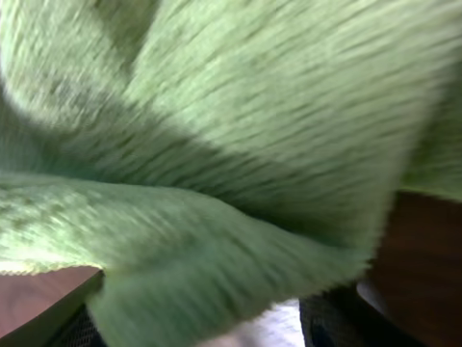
Prompt: relative position of the green cloth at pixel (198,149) wrt fingertips in gripper coords
Give it in cm. Reply in plain English.
Response: To bring the fingertips to the green cloth, the gripper must move 0.4 cm to the left, 3.6 cm up and 2.3 cm forward.

